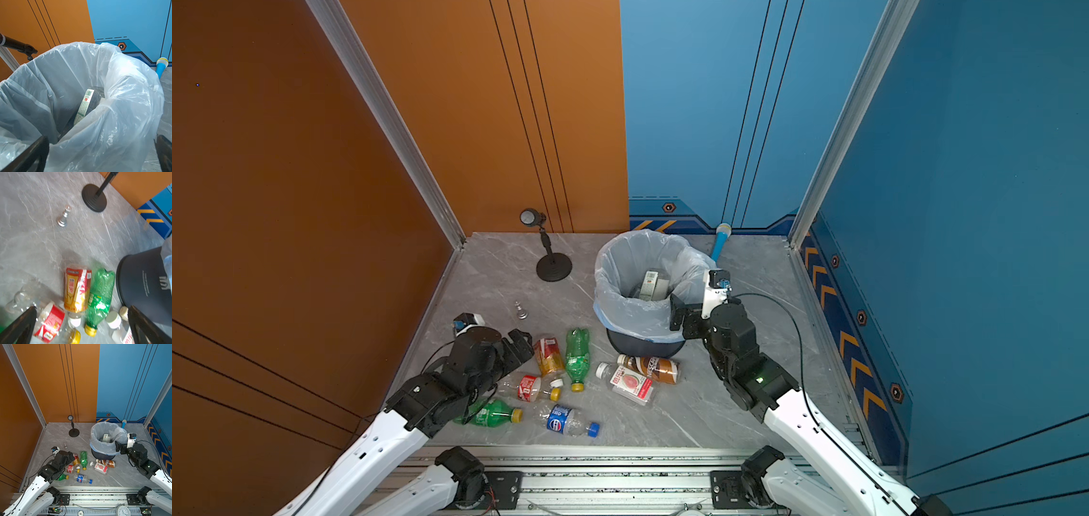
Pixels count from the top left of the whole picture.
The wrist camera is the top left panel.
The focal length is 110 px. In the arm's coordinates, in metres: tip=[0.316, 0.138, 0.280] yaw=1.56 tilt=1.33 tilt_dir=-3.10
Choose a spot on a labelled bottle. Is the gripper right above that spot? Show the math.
Labelled bottle: pixel (88, 101)
Where the gripper would land: (104, 149)
Offset right in the image ~ -0.059 m
Offset up in the image ~ 0.144 m
Image right, in the arm's axes = (cos(yaw), sin(yaw)) = (cos(1.56), sin(1.56)) = (0.011, 1.000)
Image up, in the arm's axes = (-sin(yaw), cos(yaw)) = (-1.000, 0.011)
Move = offset right * image right + offset up * image up = -0.059 * (0.011, 1.000) + 0.144 * (-1.000, 0.011) = (-0.145, -0.057) m
Goal = tip + move = (0.316, 0.138) + (-0.145, -0.057) = (0.171, 0.081) m
Length of the move = sqrt((-0.145)**2 + (-0.057)**2) = 0.156 m
Lined up (within 0.02 m)? 0.156 >= 0.02, so no
